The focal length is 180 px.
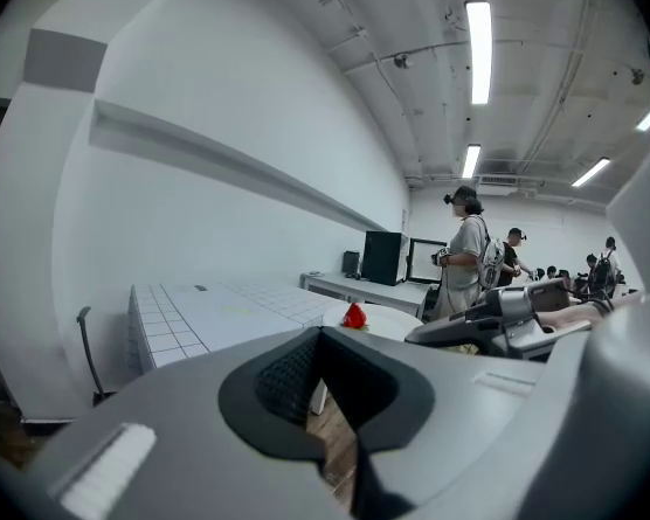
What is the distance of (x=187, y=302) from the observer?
53.2cm

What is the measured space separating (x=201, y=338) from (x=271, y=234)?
92.0 centimetres

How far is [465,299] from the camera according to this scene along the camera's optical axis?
107.4cm

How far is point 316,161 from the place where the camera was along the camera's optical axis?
1267 mm

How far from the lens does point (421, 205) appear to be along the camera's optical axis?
4480 millimetres

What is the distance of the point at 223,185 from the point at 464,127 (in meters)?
3.732

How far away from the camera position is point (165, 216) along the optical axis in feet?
2.114

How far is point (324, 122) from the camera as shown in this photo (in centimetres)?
127.6

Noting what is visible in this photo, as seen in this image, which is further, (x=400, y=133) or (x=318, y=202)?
(x=400, y=133)

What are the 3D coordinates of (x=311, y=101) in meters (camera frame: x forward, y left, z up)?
(1.108, 0.106, 1.282)

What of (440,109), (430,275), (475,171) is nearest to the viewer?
(430,275)

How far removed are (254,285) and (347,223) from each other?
145.7cm

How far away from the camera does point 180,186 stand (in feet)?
2.209

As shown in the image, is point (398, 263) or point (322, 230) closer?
point (398, 263)

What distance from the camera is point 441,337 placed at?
0.167 m

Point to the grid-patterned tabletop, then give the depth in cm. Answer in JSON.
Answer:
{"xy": [208, 314], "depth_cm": 48.8}

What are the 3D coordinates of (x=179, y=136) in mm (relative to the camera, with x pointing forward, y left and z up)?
(567, 686, 568)

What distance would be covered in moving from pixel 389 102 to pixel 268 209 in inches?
92.08
